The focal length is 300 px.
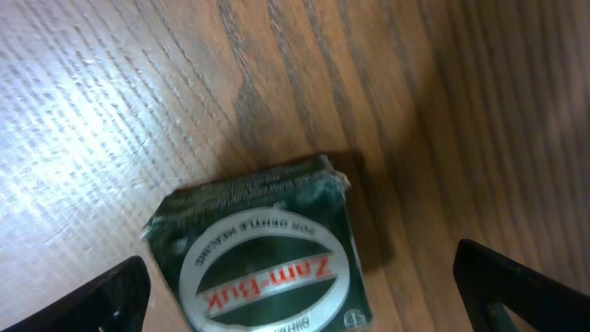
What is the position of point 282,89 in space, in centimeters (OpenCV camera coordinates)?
(-0.3, -2.6, 10.4)

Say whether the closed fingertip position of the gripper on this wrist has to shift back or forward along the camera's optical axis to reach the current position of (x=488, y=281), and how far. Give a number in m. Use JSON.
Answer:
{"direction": "back", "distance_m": 0.019}

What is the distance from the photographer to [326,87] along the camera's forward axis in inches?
4.13

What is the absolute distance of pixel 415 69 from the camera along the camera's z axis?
0.348ft

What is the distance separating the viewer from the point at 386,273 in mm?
132

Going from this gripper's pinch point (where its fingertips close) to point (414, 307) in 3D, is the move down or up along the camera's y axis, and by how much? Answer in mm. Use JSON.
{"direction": "down", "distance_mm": 32}

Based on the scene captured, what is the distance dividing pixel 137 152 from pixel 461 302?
0.156 metres

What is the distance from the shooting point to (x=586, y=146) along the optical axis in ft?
0.403

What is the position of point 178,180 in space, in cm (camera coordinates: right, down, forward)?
(-4.2, 0.6, 11.0)

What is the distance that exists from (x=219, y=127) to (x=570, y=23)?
131 mm

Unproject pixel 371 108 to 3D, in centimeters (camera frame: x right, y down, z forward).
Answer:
(2.9, -2.1, 10.9)

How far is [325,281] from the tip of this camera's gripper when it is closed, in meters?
0.011

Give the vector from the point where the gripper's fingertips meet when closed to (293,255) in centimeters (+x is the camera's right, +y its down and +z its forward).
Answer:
(0.1, -0.7, -0.4)

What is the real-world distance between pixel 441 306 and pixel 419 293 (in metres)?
0.015

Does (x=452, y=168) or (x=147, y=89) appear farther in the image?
(x=452, y=168)

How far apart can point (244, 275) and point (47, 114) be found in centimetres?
8.4

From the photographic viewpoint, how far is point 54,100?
0.319 feet

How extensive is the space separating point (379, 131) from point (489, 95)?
0.044m

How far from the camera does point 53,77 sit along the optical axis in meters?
0.095

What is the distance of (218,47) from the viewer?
0.098 m

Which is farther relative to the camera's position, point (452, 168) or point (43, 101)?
point (452, 168)

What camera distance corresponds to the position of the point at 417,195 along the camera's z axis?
122mm

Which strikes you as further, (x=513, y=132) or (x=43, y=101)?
(x=513, y=132)

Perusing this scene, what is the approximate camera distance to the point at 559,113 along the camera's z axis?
0.117 m

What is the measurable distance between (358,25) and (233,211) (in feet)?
0.240
